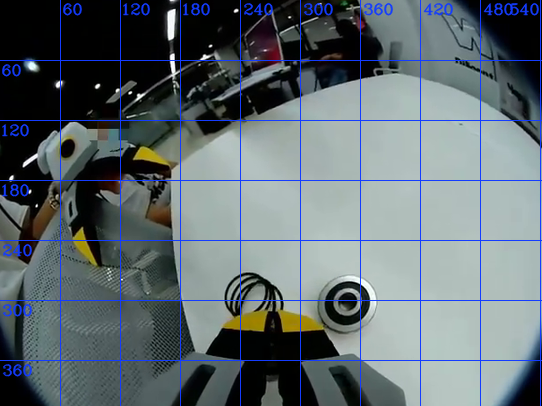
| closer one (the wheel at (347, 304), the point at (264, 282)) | the wheel at (347, 304) |
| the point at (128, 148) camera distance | 16.4 cm |
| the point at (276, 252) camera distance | 17.3 cm |
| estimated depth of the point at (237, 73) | 380.9 cm |
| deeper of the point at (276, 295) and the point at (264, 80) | the point at (264, 80) |
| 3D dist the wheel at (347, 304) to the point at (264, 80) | 61.0 cm |
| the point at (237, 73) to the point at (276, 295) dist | 505.9 cm |
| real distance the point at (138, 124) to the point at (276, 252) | 496.2 cm |
